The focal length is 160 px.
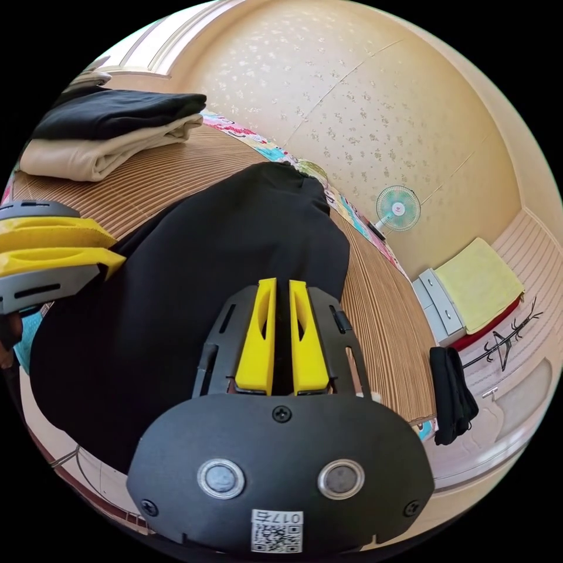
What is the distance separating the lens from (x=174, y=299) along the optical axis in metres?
0.11

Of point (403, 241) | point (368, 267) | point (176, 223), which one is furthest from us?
point (403, 241)

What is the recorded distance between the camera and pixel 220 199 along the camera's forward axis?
195 mm

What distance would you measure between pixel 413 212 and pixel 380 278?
1.36m

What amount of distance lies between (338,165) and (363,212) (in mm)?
631

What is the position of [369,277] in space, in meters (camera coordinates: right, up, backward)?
(0.286, 0.046, -0.487)

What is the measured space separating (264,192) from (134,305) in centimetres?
32.3

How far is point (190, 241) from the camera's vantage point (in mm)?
137

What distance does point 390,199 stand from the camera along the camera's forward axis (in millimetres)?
1262

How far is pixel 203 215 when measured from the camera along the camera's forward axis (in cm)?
16.0

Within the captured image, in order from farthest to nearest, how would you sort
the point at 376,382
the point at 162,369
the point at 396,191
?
the point at 396,191, the point at 376,382, the point at 162,369

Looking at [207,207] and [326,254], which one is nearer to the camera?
[207,207]

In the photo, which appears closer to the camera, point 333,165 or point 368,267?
point 368,267

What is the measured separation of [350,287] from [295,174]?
47.6 centimetres

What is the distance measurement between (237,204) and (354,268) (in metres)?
0.36

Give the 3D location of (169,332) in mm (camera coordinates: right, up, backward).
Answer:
(-79, -29, -97)

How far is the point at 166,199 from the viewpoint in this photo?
17.8 centimetres

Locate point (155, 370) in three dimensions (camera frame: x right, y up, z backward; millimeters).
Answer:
(-83, -52, -81)

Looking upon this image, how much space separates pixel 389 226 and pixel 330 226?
1.63m

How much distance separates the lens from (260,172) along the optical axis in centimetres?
35.7

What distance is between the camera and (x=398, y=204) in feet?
4.08

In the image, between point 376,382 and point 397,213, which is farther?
point 397,213

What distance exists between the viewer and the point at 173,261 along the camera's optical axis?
0.12m
